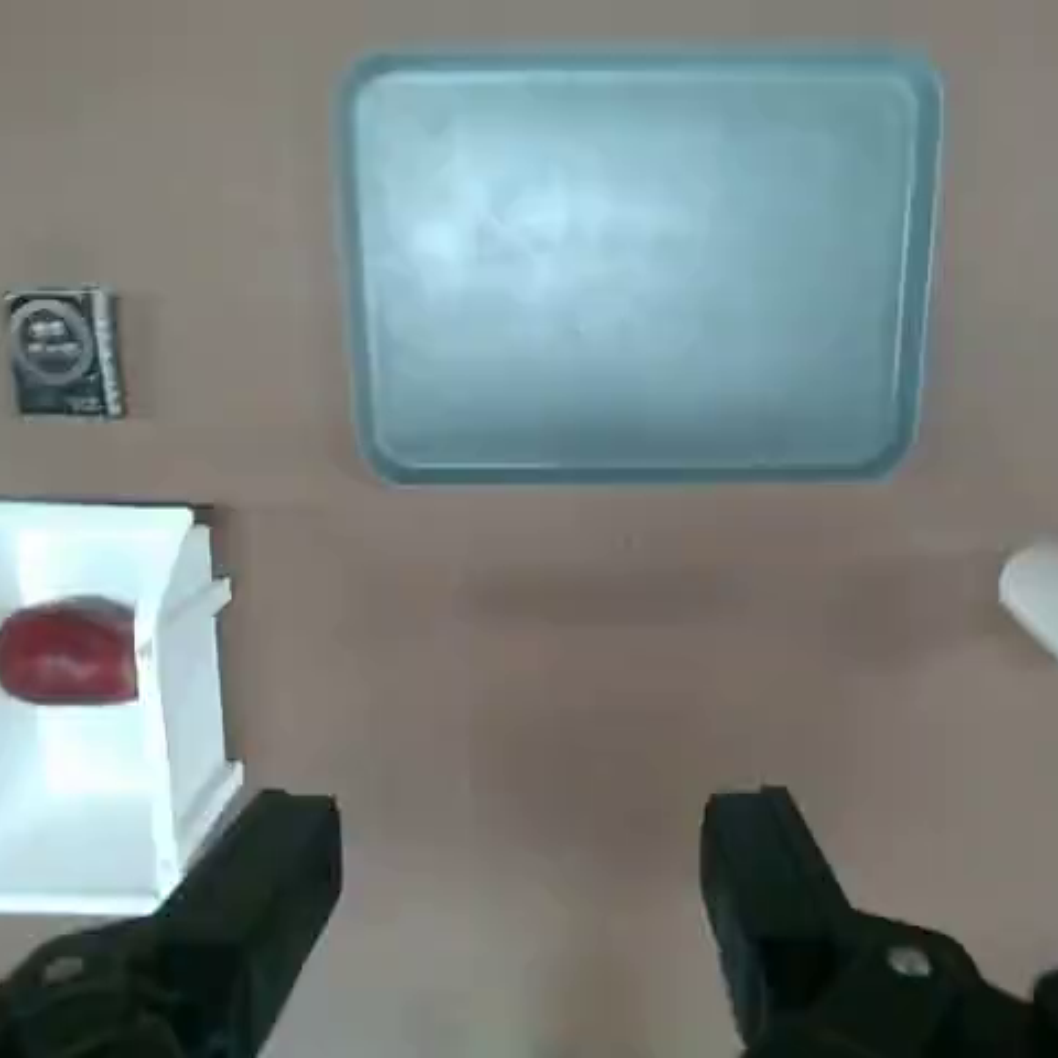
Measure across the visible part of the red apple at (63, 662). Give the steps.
Actual span ≈ 6.3 cm
Opposite edges: (63, 600), (63, 704)
Apparent span = 704 - 600 = 104 px
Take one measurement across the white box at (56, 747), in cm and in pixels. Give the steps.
Actual span ≈ 24.0 cm
Opposite edges: (56, 505), (56, 911)
Apparent span = 911 - 505 = 406 px
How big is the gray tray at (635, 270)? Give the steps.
Actual span ≈ 35.3 cm
Opposite edges: (349, 268), (929, 268)
Apparent span = 929 - 349 = 580 px
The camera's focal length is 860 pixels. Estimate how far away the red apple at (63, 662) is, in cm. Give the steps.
Depth = focal length * actual span / apparent span = 860 * 6.3 / 104 = 52.1 cm
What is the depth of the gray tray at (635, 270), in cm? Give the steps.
Depth = focal length * actual span / apparent span = 860 * 35.3 / 580 = 52.3 cm
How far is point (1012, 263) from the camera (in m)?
0.52
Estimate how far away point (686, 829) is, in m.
0.61
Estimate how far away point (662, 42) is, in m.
0.49
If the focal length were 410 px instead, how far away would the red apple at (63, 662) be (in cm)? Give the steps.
Depth = focal length * actual span / apparent span = 410 * 6.3 / 104 = 24.8 cm
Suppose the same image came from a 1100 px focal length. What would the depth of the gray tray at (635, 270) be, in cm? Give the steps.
Depth = focal length * actual span / apparent span = 1100 * 35.3 / 580 = 66.9 cm
